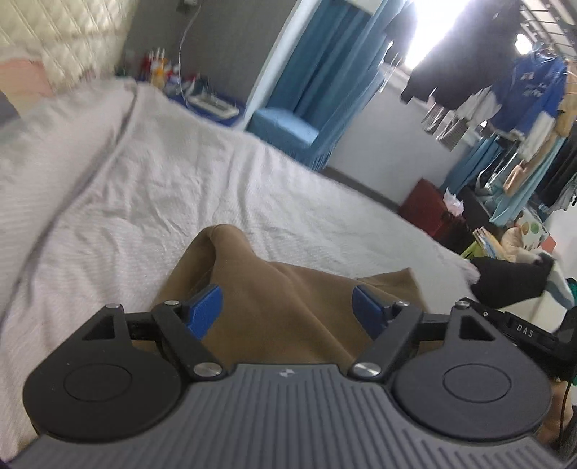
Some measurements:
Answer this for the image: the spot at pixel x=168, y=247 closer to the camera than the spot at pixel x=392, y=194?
yep
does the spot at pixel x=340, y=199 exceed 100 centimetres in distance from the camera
nope
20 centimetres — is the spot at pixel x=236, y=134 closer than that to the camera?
nope
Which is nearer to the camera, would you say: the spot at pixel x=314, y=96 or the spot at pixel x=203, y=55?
The spot at pixel x=203, y=55 is the nearer one.
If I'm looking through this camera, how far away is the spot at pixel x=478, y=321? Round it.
The spot at pixel x=478, y=321 sits about 7 centimetres away.
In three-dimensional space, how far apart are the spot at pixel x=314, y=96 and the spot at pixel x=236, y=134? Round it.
Estimated: 155 centimetres.
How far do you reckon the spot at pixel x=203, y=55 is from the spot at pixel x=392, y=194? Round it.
Roughly 204 centimetres in a straight line.
